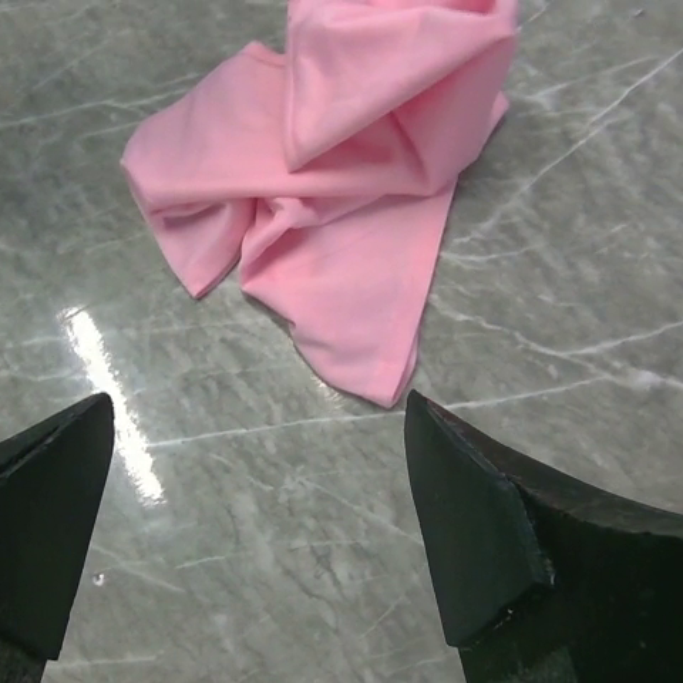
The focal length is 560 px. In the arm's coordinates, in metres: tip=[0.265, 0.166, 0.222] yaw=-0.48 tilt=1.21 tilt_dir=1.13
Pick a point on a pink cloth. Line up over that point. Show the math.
Pink cloth: pixel (308, 164)
Spot straight below the gripper: (304, 480)
Offset right in the image ≈ 0.007 m
Offset up in the image ≈ 0.202 m
Image right, in the arm's axes = (cos(yaw), sin(yaw)) = (cos(-0.48), sin(-0.48)) = (0.887, -0.462)
Image up, in the arm's axes = (-sin(yaw), cos(yaw)) = (0.462, 0.887)
Move = offset right × image right + offset up × image up = 0.007 × (0.887, -0.462) + 0.202 × (0.462, 0.887) = (0.100, 0.176) m
Goal = tip + move = (0.265, 0.166) + (0.100, 0.176) = (0.365, 0.342) m
Length of the move = √(0.100² + 0.176²) = 0.202 m
Lined up before the move (within 0.02 m)? 0.202 ≥ 0.02, so no
